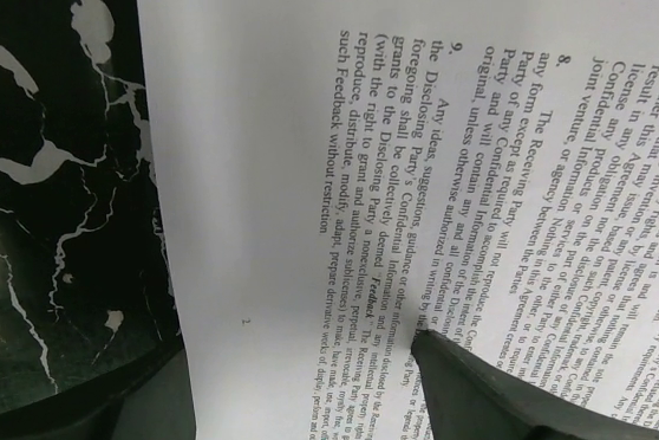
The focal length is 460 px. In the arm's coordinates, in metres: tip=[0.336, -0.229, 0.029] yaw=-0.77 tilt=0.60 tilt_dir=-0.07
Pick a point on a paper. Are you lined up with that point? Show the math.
Paper: at (385, 167)
Spot straight below the gripper: (312, 340)
Offset right in the image ≈ 0.016 m
Offset up in the image ≈ 0.058 m
Image right, in the arm's axes = (cos(yaw), sin(yaw)) = (cos(-0.77), sin(-0.77)) = (0.718, -0.696)
Image up, in the arm's axes = (-sin(yaw), cos(yaw)) = (0.696, 0.718)
Move = offset right × image right + offset up × image up = 0.016 × (0.718, -0.696) + 0.058 × (0.696, 0.718) = (0.052, 0.031) m
Target = tip + move = (0.336, -0.229) + (0.052, 0.031) = (0.388, -0.198) m
Length of the move = √(0.052² + 0.031²) = 0.061 m
Lined up (within 0.02 m)? 0.061 ≥ 0.02, so no
